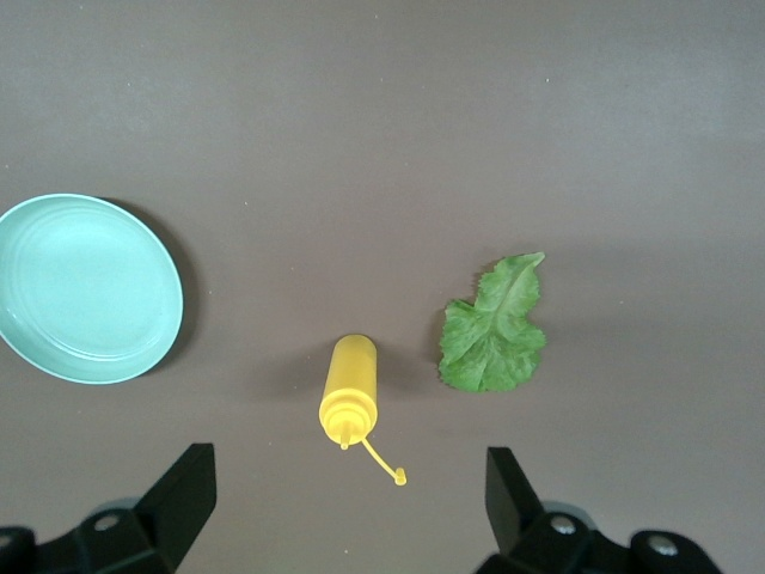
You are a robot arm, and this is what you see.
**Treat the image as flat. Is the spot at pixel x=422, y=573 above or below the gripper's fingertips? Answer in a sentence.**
The spot at pixel x=422, y=573 appears below the gripper's fingertips in the image.

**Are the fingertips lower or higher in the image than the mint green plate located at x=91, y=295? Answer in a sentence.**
The fingertips are lower in the image.

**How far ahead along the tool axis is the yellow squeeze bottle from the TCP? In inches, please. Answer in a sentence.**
Depth-wise, along the approach, the yellow squeeze bottle lies in front of the fingers by 7.9 inches.

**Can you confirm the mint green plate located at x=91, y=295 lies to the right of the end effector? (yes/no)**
no

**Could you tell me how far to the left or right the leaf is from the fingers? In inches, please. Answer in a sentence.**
The TCP must translate sideways to align with the leaf, by 5.0 inches right.

